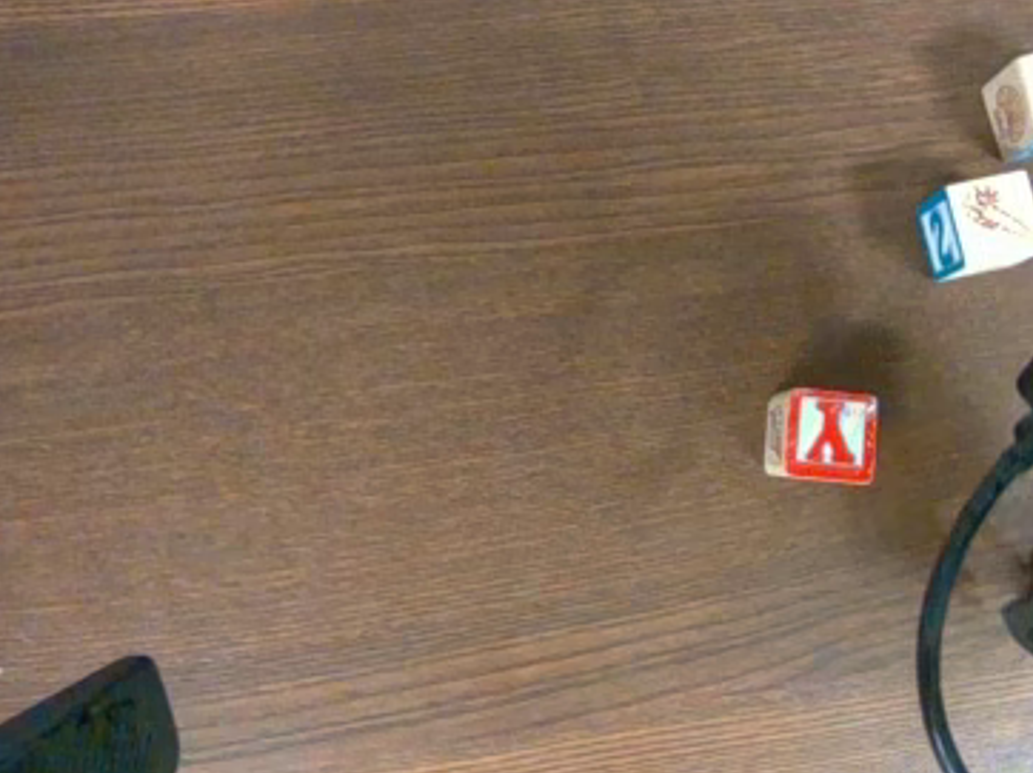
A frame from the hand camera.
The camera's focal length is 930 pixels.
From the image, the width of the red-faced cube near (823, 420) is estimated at 4 centimeters.
